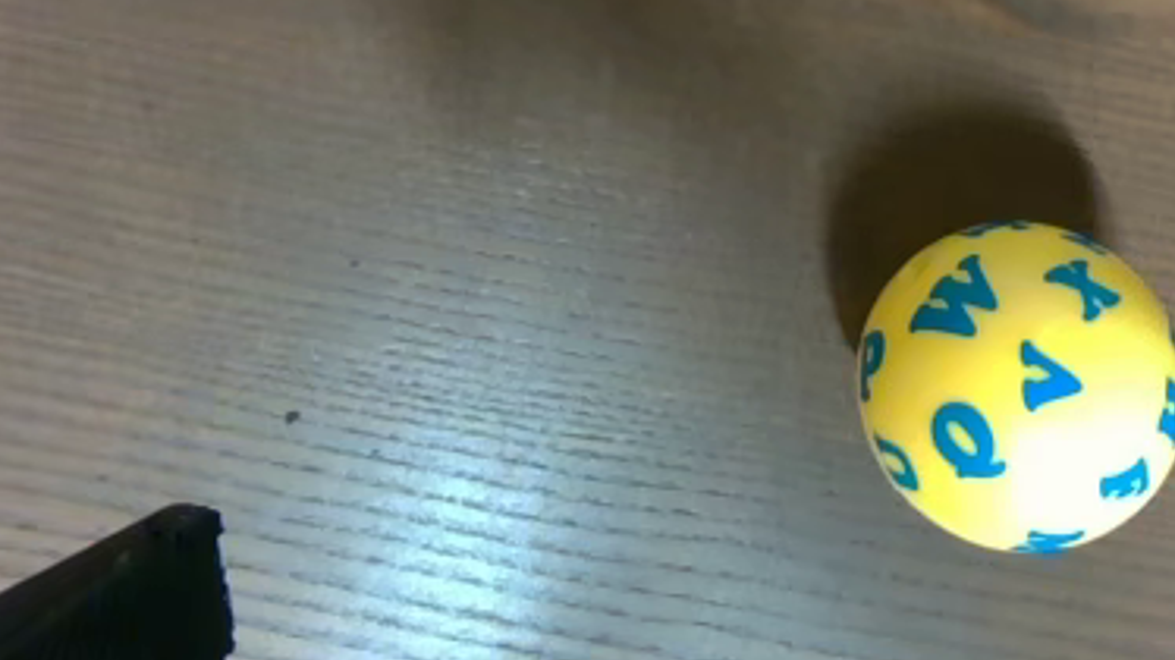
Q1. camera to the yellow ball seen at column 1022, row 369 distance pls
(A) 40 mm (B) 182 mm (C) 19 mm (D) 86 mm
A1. (B)

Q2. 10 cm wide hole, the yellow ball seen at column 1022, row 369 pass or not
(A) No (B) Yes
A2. (B)

